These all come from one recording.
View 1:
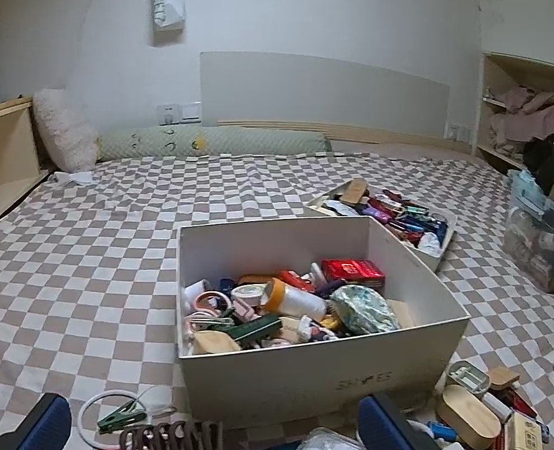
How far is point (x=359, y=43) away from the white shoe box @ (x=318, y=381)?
roughly 1409 mm
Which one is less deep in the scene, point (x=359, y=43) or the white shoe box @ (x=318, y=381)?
the white shoe box @ (x=318, y=381)
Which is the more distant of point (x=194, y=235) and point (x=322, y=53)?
point (x=322, y=53)
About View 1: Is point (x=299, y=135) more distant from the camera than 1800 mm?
no
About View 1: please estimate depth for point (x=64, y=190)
roughly 839 mm
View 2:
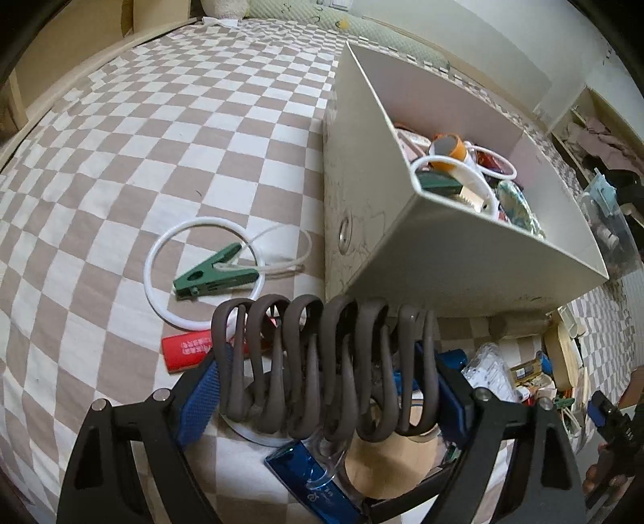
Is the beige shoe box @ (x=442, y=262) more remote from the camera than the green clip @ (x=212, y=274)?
no
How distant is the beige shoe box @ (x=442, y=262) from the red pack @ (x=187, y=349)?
roughly 133 mm
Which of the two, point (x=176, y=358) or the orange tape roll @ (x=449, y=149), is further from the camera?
the orange tape roll @ (x=449, y=149)
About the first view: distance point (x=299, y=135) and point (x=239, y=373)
roughly 1162 mm
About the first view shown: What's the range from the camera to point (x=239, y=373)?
roughly 266 mm
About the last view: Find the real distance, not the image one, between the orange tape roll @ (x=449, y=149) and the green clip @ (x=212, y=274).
roughly 230 mm
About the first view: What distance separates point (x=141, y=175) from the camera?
roughly 987 mm
